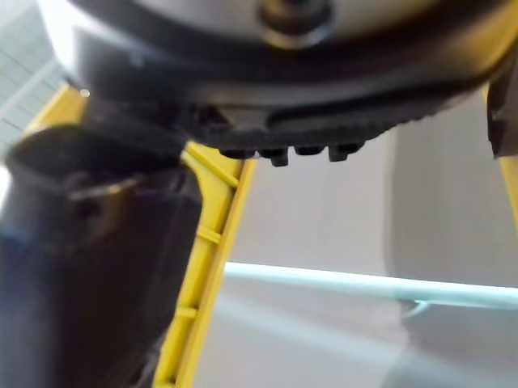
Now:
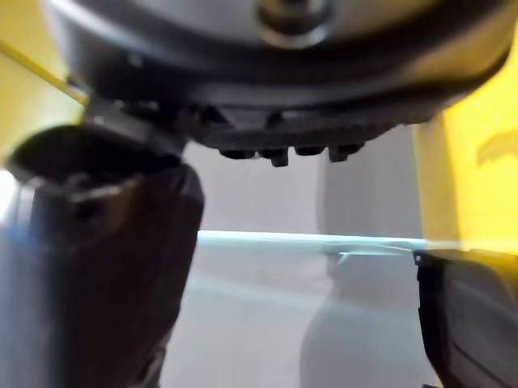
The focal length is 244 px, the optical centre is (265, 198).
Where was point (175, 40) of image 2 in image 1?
on the gripper
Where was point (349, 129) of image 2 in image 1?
on the gripper
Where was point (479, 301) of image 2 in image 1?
out of view
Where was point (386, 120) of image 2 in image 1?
on the gripper
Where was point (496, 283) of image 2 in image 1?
out of view
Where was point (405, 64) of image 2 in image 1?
on the gripper
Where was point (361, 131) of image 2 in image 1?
on the gripper
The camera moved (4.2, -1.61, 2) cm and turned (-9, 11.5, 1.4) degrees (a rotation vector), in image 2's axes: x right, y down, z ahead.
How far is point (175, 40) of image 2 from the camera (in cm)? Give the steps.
Match in image 1: it moves with the camera, so can't triangulate
Depth ~ 4.5 cm
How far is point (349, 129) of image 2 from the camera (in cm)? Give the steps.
Match in image 1: it moves with the camera, so can't triangulate
Depth ~ 6.6 cm
